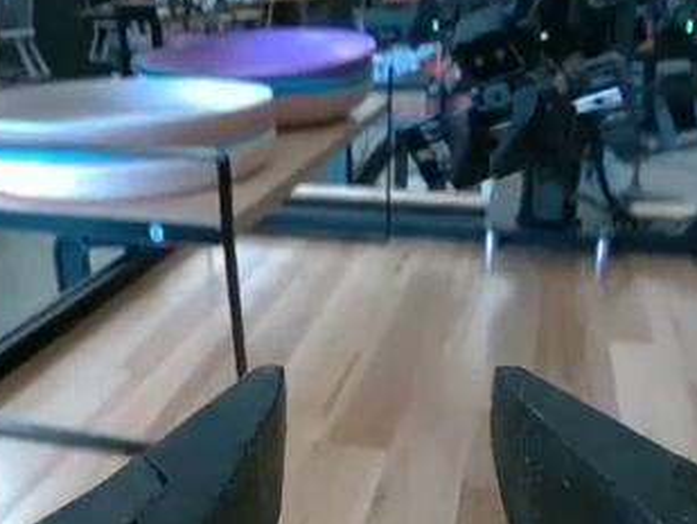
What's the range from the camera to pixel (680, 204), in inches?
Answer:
It's roughly 30in from the lens.
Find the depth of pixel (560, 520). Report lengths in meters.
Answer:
0.08m, roughly.
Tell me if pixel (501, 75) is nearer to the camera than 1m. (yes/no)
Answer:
Yes.
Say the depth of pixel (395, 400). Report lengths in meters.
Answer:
Depth: 0.48m.
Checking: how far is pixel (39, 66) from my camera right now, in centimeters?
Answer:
The camera is 403cm from pixel (39, 66).
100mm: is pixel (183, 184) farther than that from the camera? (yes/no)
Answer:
Yes.
